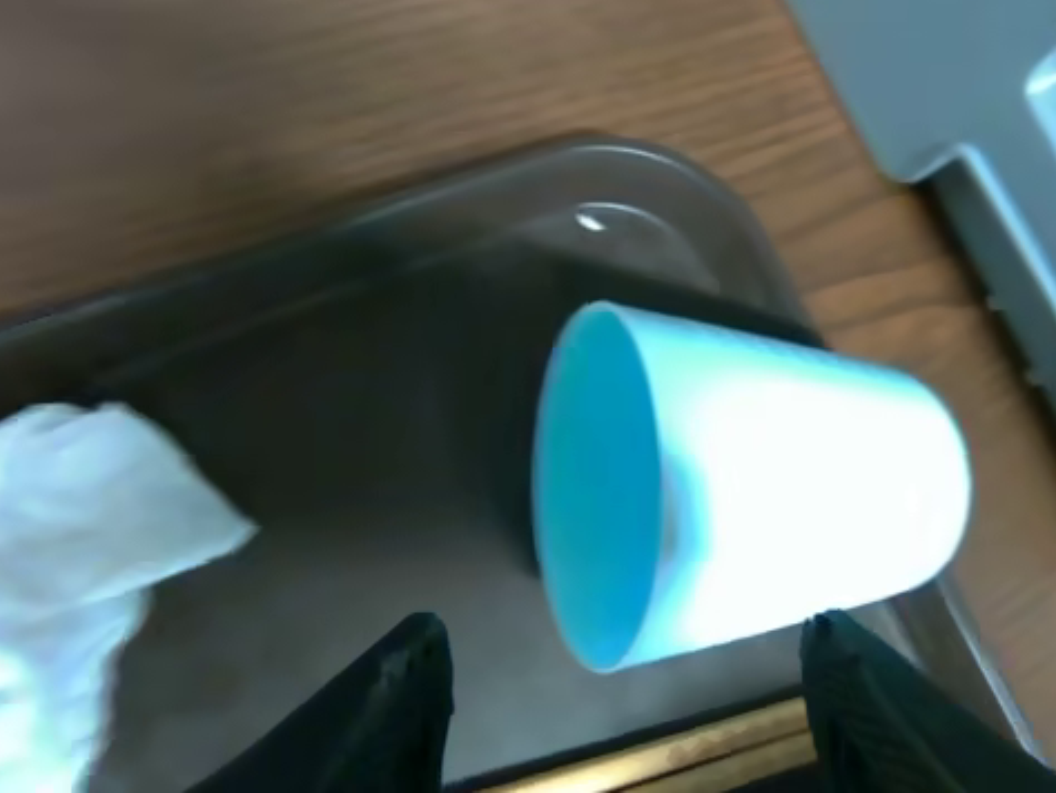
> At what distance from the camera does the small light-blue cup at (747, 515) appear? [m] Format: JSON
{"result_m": 0.131}
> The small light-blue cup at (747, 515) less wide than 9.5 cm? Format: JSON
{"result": true}
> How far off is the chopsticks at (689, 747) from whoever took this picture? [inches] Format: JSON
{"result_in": 7.2}
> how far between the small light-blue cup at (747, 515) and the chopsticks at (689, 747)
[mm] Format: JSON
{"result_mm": 87}
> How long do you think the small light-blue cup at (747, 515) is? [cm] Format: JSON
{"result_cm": 9.9}
